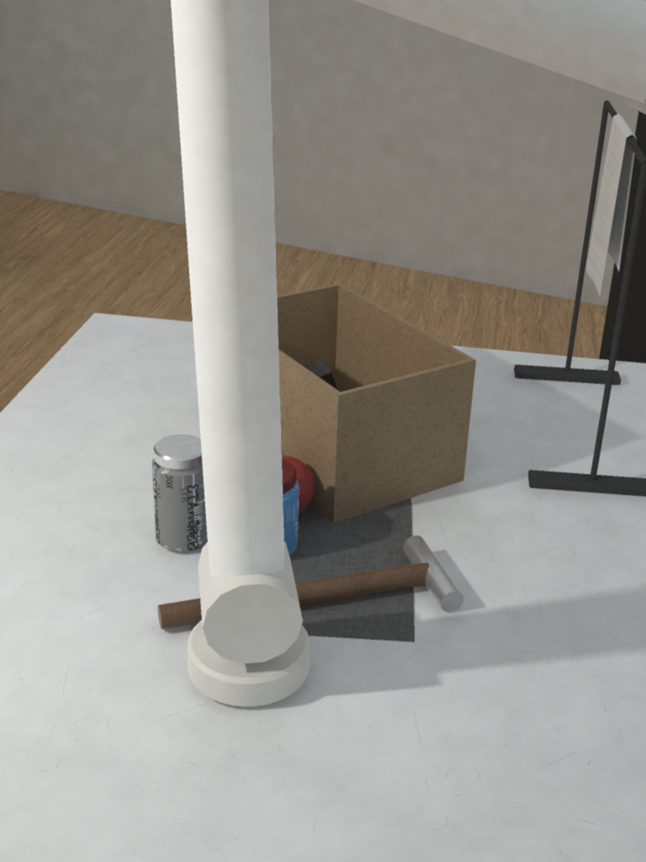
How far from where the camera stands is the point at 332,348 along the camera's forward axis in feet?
5.209

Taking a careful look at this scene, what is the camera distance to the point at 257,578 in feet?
3.219

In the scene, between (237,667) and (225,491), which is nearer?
(225,491)

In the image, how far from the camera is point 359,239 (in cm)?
415.7

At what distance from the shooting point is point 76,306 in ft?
12.070

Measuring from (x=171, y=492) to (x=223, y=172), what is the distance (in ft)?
1.583

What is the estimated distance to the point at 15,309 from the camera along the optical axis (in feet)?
11.954

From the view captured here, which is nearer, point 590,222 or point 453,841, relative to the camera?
point 453,841

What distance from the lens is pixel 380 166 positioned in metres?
3.995

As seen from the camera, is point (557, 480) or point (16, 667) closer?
point (16, 667)

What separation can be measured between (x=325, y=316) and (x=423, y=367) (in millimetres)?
203

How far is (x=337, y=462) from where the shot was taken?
1277mm

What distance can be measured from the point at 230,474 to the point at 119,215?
151.15 inches

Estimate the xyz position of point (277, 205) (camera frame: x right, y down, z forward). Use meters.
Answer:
(-0.174, -0.872, 4.259)

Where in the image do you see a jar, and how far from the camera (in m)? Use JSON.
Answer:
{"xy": [179, 493], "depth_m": 1.209}

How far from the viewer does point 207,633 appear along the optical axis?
3.253 feet

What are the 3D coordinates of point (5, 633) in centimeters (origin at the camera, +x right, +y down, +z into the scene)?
(-32.3, 20.6, 111.7)

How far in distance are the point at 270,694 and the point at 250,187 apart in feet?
1.554
